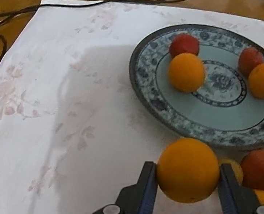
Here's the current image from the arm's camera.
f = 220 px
Q: Which of the two, the point at <181, 99> or the point at <143, 24>, is further from the camera?
A: point at <143, 24>
Q: How far is the point at <2, 196> away from the point at <181, 99> in millimeters? Digits only.
A: 175
Q: Can you tell me whether the point at <246, 86> or the point at <164, 143> is closer to the camera?
A: point at <164, 143>
Q: Depth reading at the point at <42, 157> in millimeters? Digits only.
A: 165
Q: How distant is the point at <246, 86> from the point at <164, 143> in millimeters? Digits only.
A: 112
